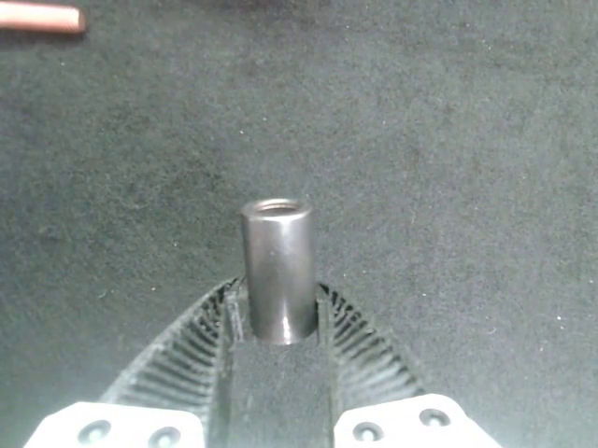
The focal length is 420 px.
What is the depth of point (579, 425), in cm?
17.2
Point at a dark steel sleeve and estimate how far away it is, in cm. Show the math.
Position in the image: (277, 224)
Endpoints: (246, 273), (314, 269)
Apparent span = sqrt((314 - 246)^2 + (273 - 269)^2) = 68 px
Actual span ≈ 1.9 cm
Distance = focal length * actual span / apparent span = 420 * 1.9 / 68 = 11.7 cm
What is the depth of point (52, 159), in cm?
17.2
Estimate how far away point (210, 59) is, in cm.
17.6
